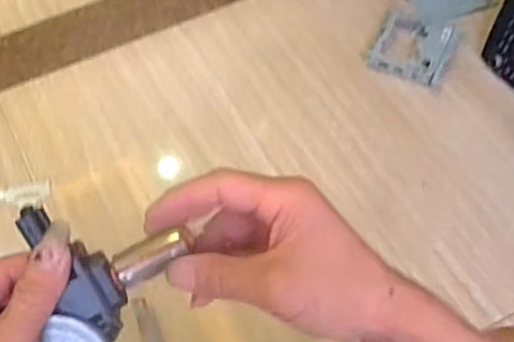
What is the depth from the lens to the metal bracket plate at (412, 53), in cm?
114.2
